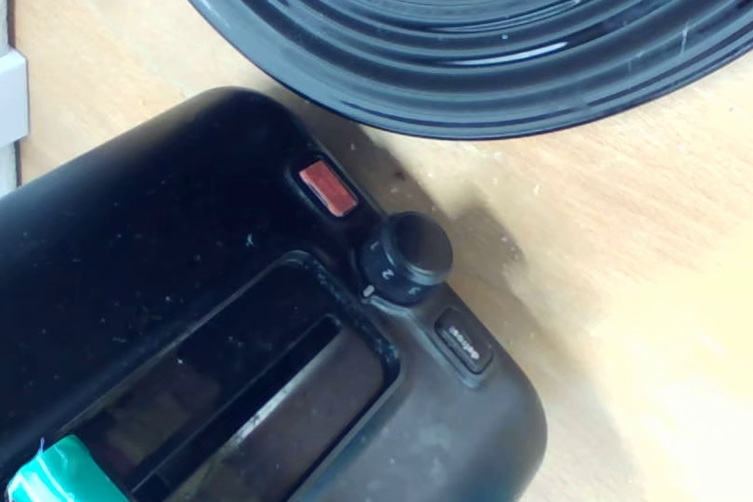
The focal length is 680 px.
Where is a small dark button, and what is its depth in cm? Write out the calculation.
Position in the image: (464, 335)
Opposite edges: (442, 315), (489, 362)
Apparent size = sqrt((489 - 442)**2 + (362 - 315)**2) = 66 px
Physical size ~ 2.9 cm
Depth = focal length * physical size / apparent size = 680 * 2.9 / 66 = 29.9 cm
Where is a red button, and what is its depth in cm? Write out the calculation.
Position in the image: (319, 177)
Opposite edges: (310, 166), (348, 211)
Apparent size = sqrt((348 - 310)**2 + (211 - 166)**2) = 59 px
Physical size ~ 2.5 cm
Depth = focal length * physical size / apparent size = 680 * 2.5 / 59 = 28.8 cm
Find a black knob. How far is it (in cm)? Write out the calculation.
Position in the image: (406, 253)
Opposite edges: (377, 293), (436, 224)
Apparent size = sqrt((436 - 377)**2 + (293 - 224)**2) = 91 px
Physical size ~ 3.8 cm
Depth = focal length * physical size / apparent size = 680 * 3.8 / 91 = 28.4 cm
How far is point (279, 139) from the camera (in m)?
0.288
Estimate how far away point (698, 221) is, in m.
0.251
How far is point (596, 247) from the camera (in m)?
0.282
